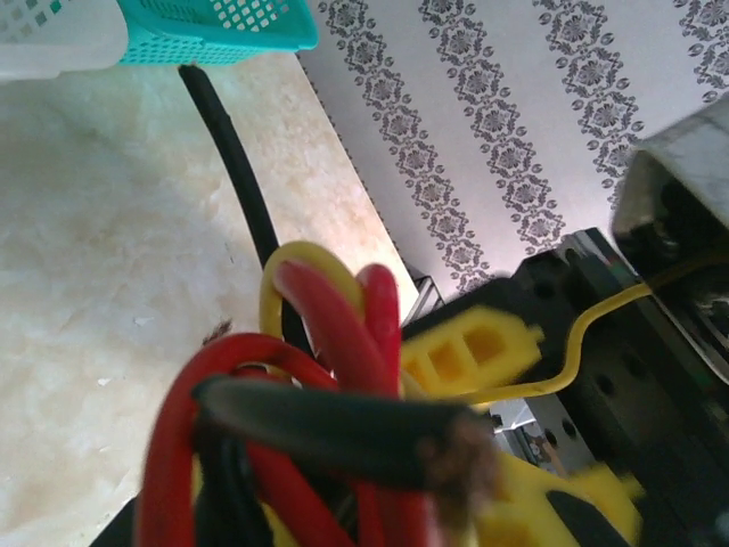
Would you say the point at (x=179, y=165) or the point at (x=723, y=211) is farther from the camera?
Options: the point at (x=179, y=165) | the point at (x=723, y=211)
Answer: the point at (x=179, y=165)
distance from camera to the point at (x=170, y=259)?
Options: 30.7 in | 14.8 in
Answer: 14.8 in
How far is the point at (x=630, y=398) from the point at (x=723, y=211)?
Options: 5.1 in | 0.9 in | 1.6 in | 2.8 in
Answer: 2.8 in
